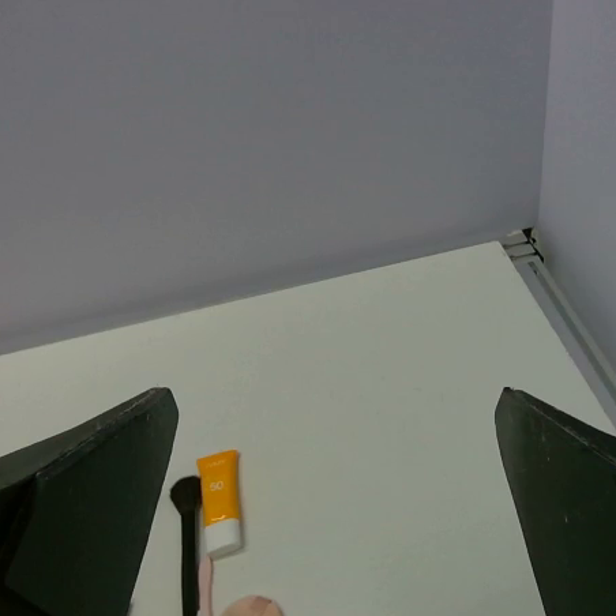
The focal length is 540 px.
<question>If someone crossed the tube at pixel (220,498) over to the gripper's opposite side, would it move right or left as seen by the camera?</question>
<answer>right</answer>
<question>Of the gripper's right or left sides in the wrist camera view, which one has the tube at pixel (220,498)?</question>
<answer>left</answer>
